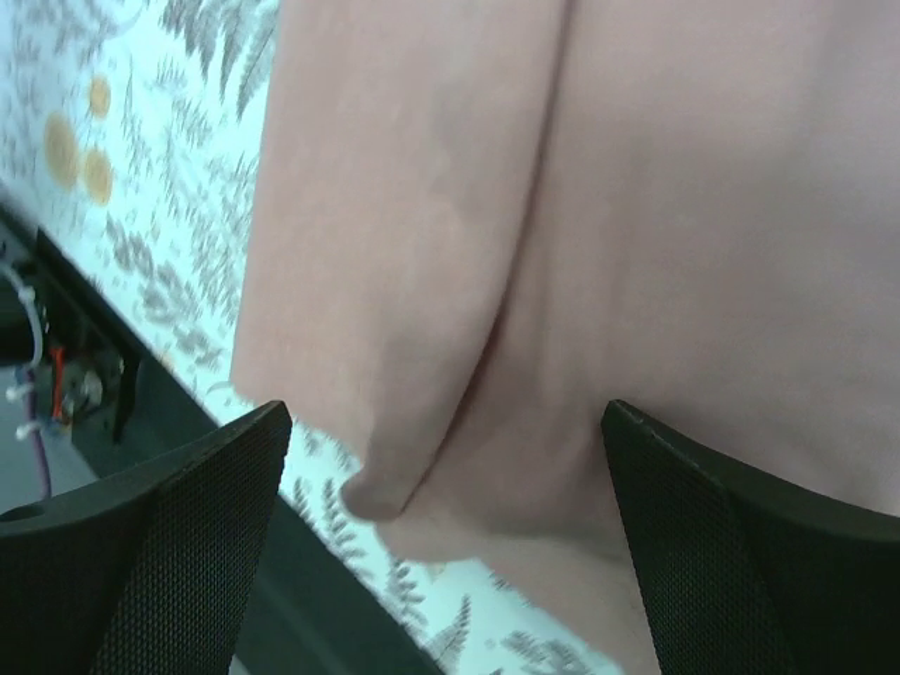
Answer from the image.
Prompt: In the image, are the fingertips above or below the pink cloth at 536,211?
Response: Below

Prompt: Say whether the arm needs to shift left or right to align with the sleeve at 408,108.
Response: Left

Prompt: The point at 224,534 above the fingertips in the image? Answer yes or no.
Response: No

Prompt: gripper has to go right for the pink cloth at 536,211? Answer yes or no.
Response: Yes

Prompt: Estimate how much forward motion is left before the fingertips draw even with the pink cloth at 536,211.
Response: 0.045 meters

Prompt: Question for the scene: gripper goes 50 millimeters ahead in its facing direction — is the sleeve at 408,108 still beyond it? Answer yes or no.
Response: Yes

